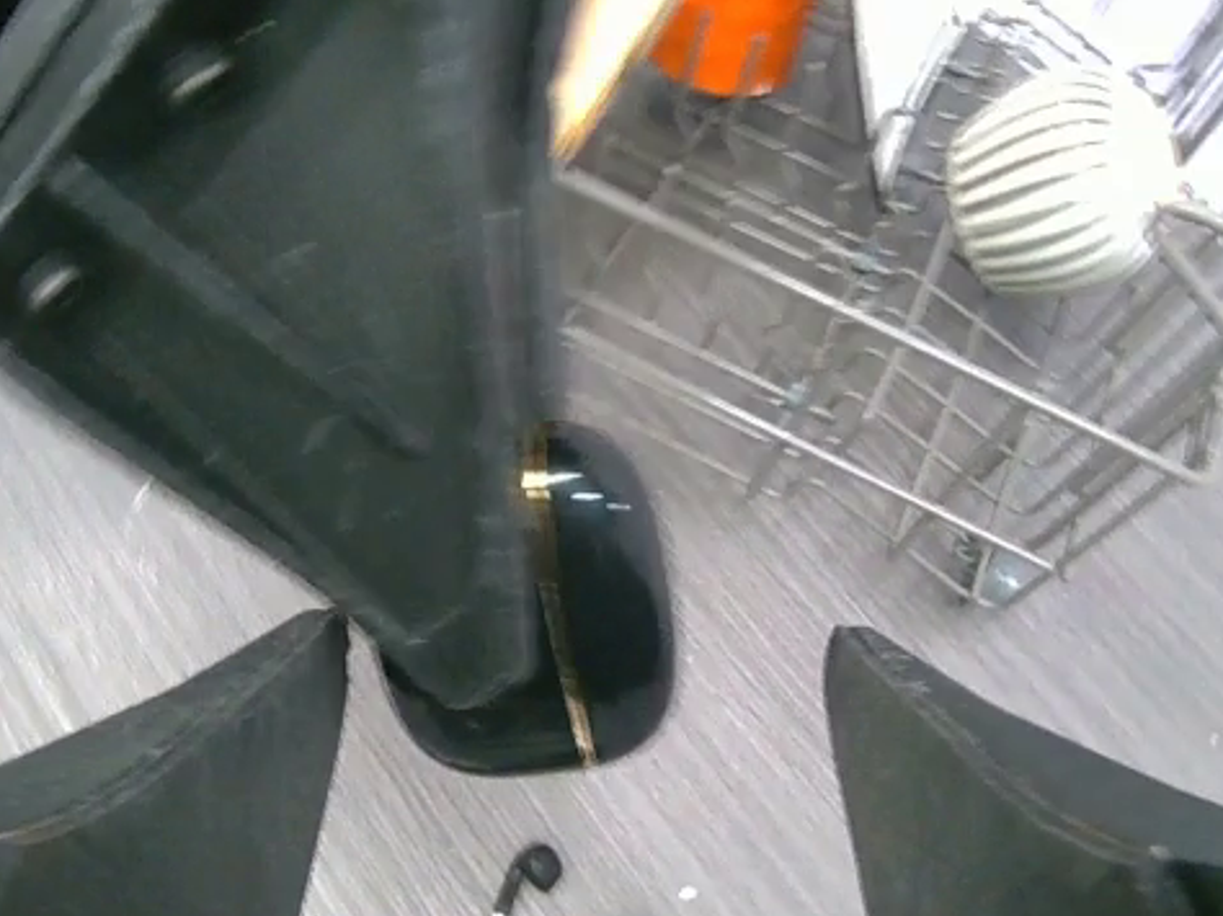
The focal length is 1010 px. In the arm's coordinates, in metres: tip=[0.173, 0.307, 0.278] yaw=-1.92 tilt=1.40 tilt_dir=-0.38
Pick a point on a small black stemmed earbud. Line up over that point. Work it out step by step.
Small black stemmed earbud: at (535, 868)
Where the gripper would land: (580, 652)
Error right in the picture ≈ 0.013 m, ignoring height (the point only appears left of the landing spot because of the viewpoint)
Error up in the picture ≈ 0.020 m, ignoring height (the point only appears below the landing spot because of the viewpoint)
Picture right, in the arm's axes = (cos(yaw), sin(yaw)) = (cos(-1.92), sin(-1.92)) = (-0.342, -0.940)
Picture up, in the arm's axes = (-sin(yaw), cos(yaw)) = (0.940, -0.342)
Move = error right · picture right + error up · picture up = 0.013 · (-0.342, -0.940) + 0.020 · (0.940, -0.342) = (0.014, -0.019) m
Goal = tip + move = (0.173, 0.307) + (0.014, -0.019) = (0.187, 0.288) m
Distance to move = √(0.014² + (-0.019)²) = 0.024 m
Lined up before the move (within 0.02 m)? 0.024 ≥ 0.02, so no
